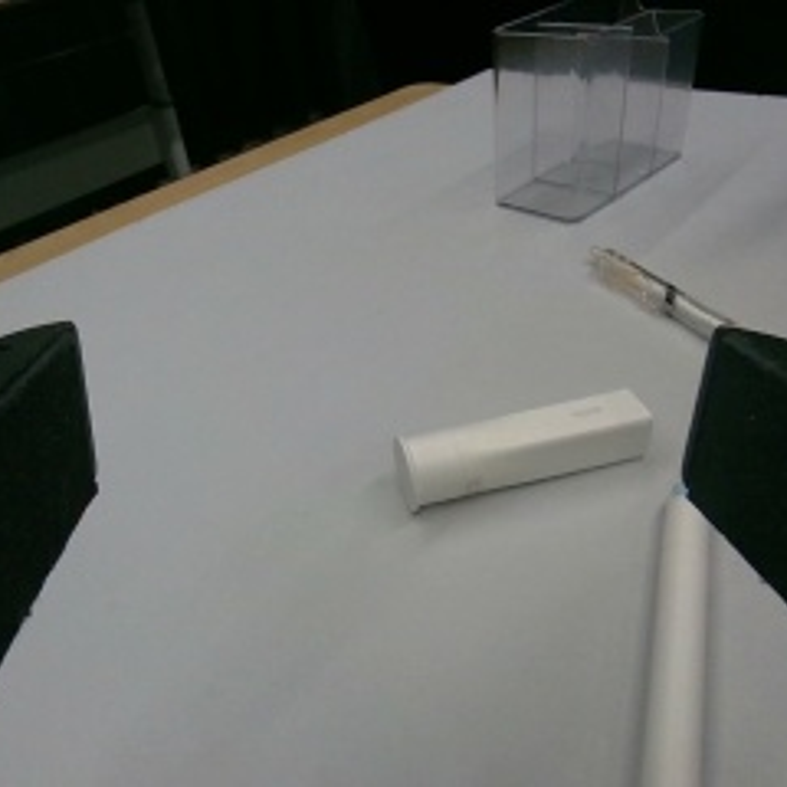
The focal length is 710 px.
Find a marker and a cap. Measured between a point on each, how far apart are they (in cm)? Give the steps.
Marker: pixel (673, 654), depth ≈ 18.8 cm
Cap: pixel (526, 447), depth ≈ 24.5 cm
Gap across the image ≈ 5.6 cm
Depth gap = 24.5 - 18.8 = 5.7 cm
Straight-line distance = √(gap across the image² + depth gap²) = √(5.6² + 5.7²) = 8.0 cm
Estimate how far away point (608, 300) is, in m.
0.347
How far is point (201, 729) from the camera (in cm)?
20.0
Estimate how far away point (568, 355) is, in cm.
31.6
